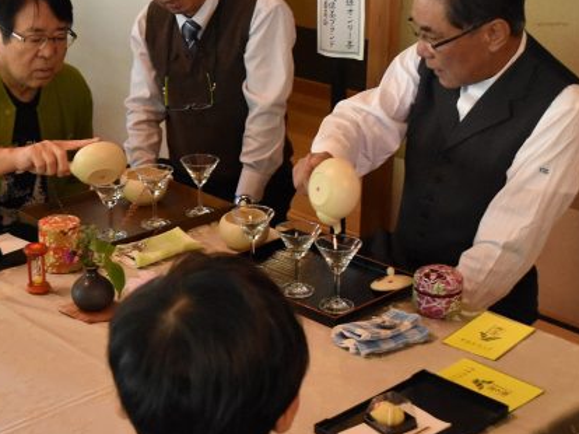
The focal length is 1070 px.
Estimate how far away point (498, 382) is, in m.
1.739
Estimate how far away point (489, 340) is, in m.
1.904
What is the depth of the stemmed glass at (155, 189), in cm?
238.1
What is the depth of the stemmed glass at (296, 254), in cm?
208.8
